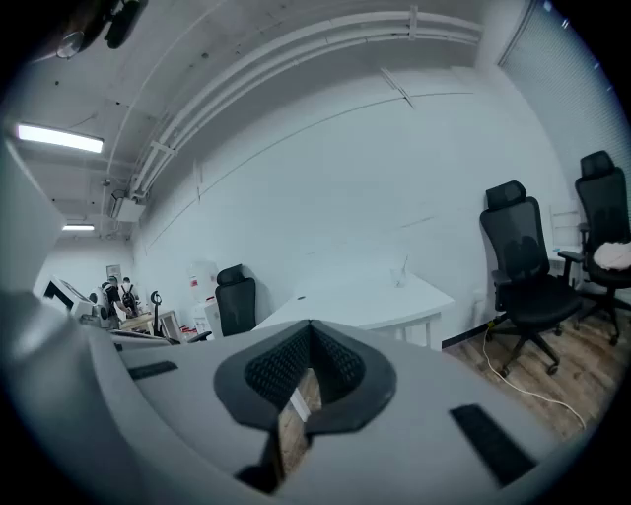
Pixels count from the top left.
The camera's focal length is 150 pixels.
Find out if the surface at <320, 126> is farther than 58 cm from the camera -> yes
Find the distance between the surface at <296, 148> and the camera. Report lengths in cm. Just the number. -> 120.4
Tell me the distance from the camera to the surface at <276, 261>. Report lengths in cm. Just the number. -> 130.2
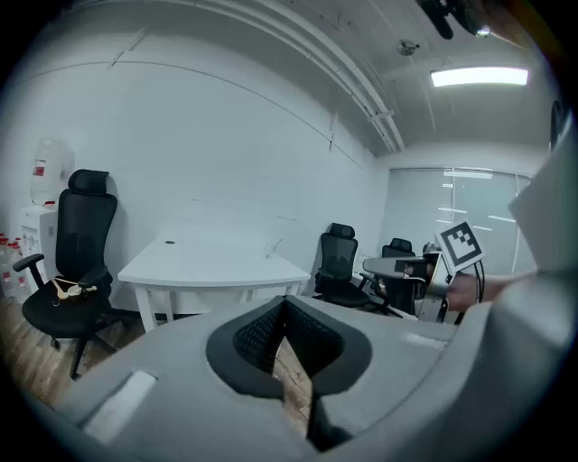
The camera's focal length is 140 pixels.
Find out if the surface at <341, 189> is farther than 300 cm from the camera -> no
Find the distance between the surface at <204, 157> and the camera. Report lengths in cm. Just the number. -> 87.3
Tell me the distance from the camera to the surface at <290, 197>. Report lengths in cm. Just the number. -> 136.5
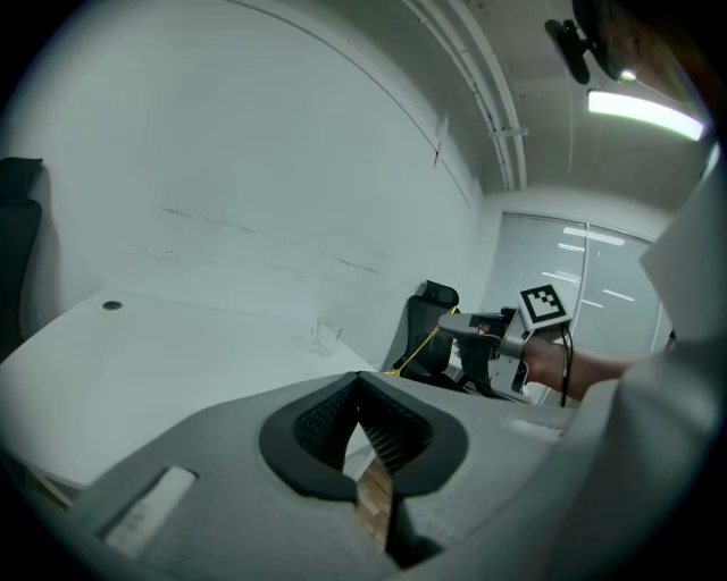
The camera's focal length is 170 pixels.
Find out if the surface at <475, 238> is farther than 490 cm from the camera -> no
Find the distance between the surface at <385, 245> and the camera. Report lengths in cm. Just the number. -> 101.2
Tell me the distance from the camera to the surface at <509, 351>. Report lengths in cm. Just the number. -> 17.0
